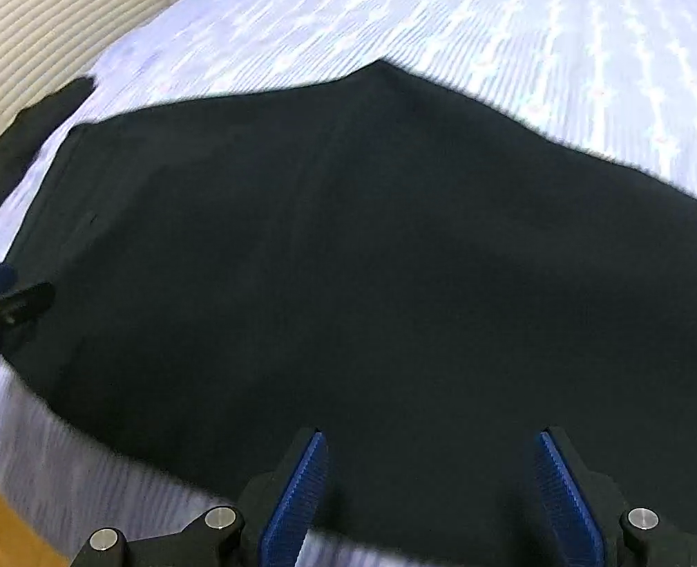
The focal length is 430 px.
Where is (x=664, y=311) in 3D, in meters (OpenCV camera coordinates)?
(0.167, 0.013, 0.182)

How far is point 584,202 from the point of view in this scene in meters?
0.233

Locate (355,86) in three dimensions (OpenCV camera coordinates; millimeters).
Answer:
(0, -172, 347)

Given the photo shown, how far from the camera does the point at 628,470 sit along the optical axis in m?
0.146

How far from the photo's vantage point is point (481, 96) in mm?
315

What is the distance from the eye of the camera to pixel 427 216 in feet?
0.819

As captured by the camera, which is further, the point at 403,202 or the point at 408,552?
the point at 403,202

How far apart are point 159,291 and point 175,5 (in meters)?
0.927

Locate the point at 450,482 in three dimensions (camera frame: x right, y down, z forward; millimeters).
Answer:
(41, 84, 163)

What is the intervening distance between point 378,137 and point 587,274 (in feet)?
0.573

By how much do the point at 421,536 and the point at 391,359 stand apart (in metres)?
0.085

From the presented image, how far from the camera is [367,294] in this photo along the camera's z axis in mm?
228

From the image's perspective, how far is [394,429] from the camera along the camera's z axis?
0.183 metres

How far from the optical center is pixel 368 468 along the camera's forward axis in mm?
173

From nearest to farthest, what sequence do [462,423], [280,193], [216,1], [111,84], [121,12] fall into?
[462,423]
[280,193]
[111,84]
[216,1]
[121,12]

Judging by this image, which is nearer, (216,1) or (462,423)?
(462,423)

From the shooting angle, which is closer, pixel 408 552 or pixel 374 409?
pixel 408 552

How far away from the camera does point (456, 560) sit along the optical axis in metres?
0.142

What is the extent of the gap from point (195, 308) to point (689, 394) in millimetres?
279

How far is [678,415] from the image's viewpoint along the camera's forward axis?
0.152 meters

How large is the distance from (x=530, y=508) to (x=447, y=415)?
57 millimetres

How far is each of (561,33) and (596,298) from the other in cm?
36.0

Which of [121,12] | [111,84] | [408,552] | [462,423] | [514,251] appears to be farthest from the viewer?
[121,12]
